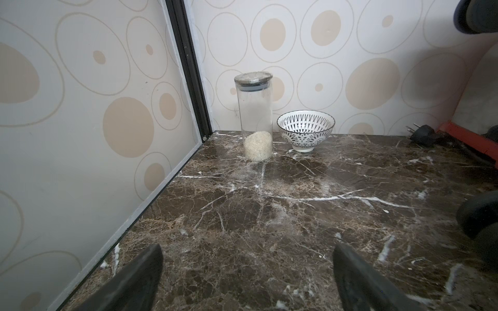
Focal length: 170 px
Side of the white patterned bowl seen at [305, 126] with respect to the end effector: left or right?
right

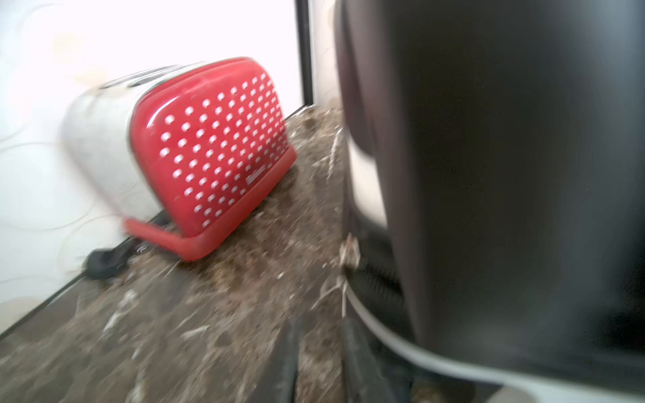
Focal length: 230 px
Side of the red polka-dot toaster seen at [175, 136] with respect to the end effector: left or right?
left

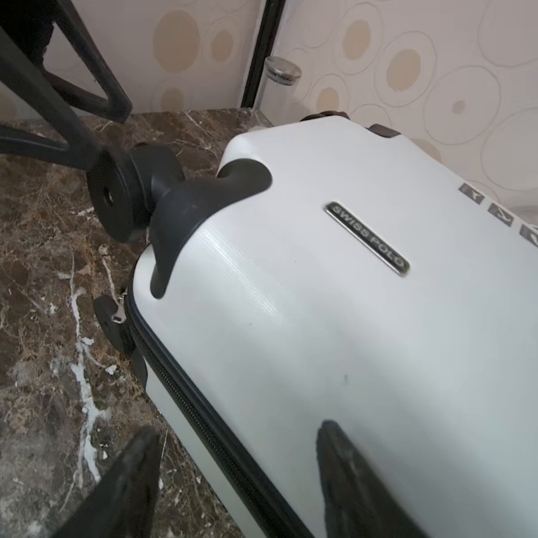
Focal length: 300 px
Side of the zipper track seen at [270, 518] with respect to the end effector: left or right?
right

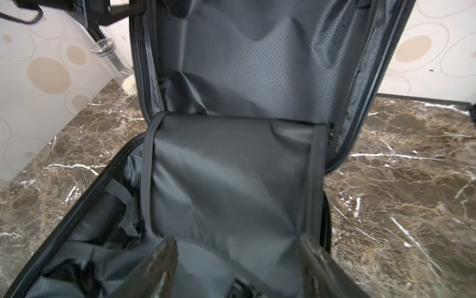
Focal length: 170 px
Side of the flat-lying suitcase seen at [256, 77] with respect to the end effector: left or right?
right

